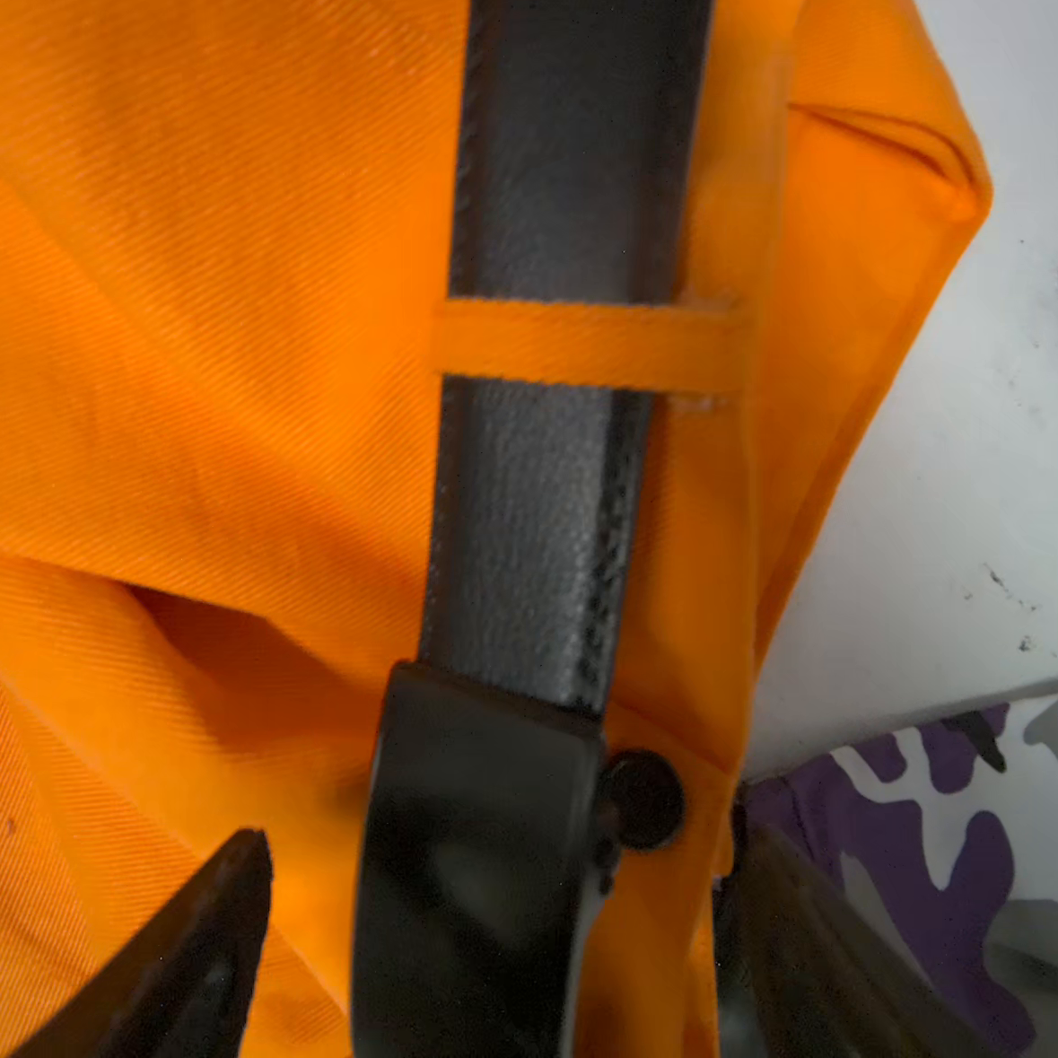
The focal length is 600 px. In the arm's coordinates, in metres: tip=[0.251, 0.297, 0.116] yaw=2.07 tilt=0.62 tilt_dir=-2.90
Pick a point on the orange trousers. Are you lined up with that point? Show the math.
Orange trousers: at (59, 225)
Going straight down, the gripper lands at: (453, 724)
Offset right in the image ≈ -0.065 m
Offset up in the image ≈ 0.083 m
Image right, in the arm's axes = (cos(yaw), sin(yaw)) = (cos(2.07), sin(2.07)) = (-0.479, 0.878)
Image up, in the arm's axes = (-sin(yaw), cos(yaw)) = (-0.878, -0.479)
Move = offset right * image right + offset up * image up = -0.065 * (-0.479, 0.878) + 0.083 * (-0.878, -0.479) = (-0.042, -0.097) m
Target = tip + move = (0.251, 0.297) + (-0.042, -0.097) = (0.209, 0.200) m
Length of the move = sqrt((-0.042)^2 + (-0.097)^2) = 0.106 m
Lined up (within 0.02 m)? 0.106 >= 0.02, so no
